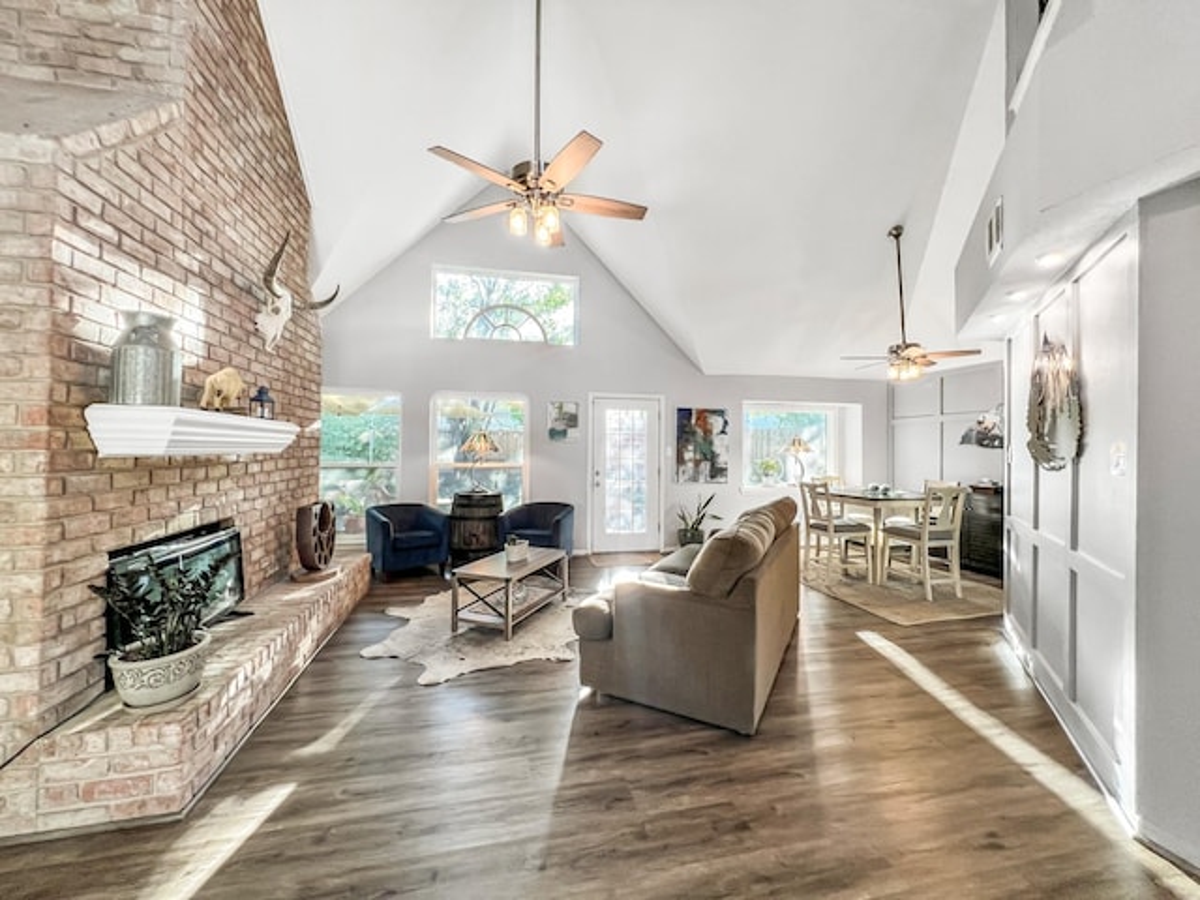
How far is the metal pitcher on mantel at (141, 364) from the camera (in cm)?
193.5
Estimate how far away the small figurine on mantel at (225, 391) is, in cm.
249.2
